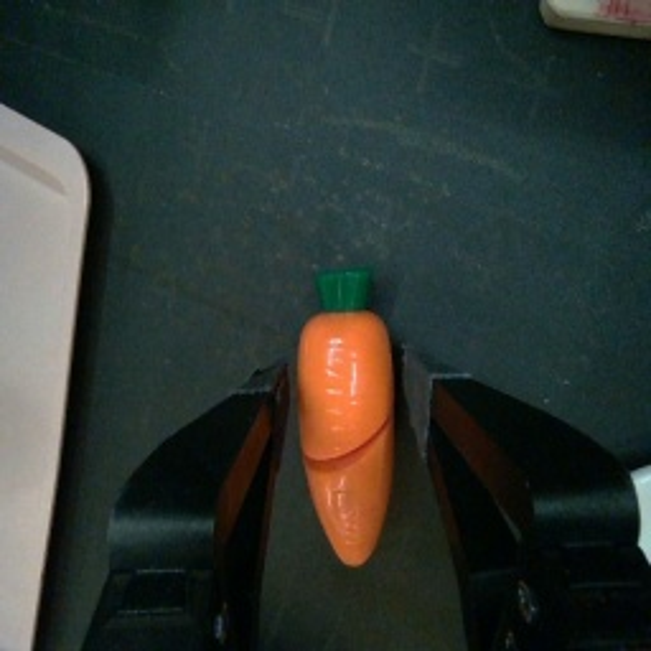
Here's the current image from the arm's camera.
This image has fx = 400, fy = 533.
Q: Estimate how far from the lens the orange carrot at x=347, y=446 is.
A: 13.1 centimeters.
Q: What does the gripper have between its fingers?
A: A toy carrot
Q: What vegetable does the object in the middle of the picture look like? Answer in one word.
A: Carrot
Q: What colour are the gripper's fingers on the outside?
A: The gripper's fingers are black on the outside.
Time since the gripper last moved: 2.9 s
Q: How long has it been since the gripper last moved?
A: It has been 2.9 seconds since the gripper last moved.
